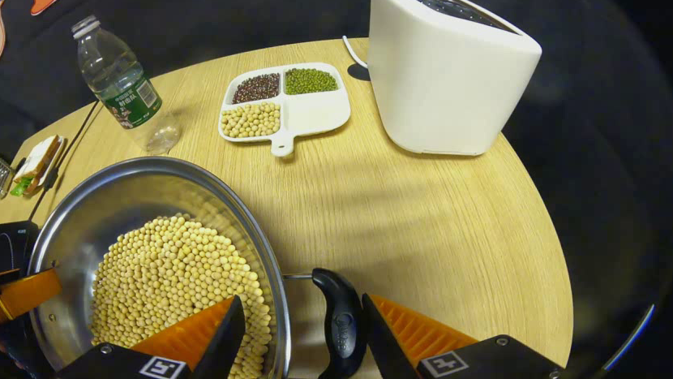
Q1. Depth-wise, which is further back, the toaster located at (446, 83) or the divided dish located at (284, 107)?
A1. The divided dish

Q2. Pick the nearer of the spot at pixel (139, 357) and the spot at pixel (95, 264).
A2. The spot at pixel (139, 357)

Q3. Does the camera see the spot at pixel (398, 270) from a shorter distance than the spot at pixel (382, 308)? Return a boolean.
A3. False

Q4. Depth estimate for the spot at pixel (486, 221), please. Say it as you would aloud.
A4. Nine inches

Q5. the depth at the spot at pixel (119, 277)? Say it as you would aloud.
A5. Seven inches

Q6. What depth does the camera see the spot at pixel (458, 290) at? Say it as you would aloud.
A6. Seven inches

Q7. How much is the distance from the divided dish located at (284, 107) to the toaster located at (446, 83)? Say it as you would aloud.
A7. Seven inches

